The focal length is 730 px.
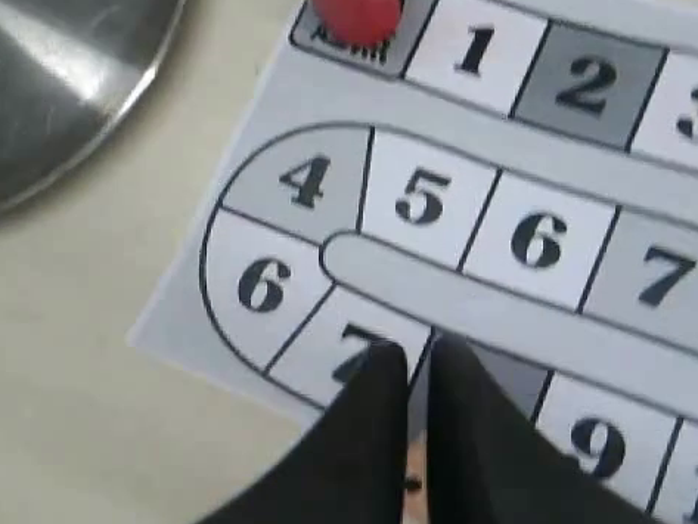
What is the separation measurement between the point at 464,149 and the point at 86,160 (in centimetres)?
16.0

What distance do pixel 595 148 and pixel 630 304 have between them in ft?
0.200

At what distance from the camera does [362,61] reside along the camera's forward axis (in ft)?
0.978

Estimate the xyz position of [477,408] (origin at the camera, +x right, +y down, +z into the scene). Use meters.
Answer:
(0.016, 0.018, 0.091)

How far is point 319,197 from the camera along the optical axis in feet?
0.962

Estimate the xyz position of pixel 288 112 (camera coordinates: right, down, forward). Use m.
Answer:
(-0.025, -0.062, 0.301)

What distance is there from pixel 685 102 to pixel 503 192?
0.251ft

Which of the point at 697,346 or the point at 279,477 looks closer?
the point at 279,477

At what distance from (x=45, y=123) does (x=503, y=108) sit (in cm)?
19.4

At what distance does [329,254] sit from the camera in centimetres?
28.9

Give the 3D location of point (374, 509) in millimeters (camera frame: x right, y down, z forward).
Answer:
(2, 23, 68)

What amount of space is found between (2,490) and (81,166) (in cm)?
13.3

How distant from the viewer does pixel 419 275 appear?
281 mm

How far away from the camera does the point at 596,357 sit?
0.263m

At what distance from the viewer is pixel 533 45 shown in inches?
11.20

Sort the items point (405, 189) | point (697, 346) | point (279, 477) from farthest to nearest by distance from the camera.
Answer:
point (405, 189) → point (697, 346) → point (279, 477)

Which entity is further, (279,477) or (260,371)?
(260,371)

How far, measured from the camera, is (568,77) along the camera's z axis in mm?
280

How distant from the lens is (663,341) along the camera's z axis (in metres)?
0.259

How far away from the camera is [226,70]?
31.0cm

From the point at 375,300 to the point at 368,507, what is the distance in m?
0.214

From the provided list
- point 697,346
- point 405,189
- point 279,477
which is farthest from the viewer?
point 405,189
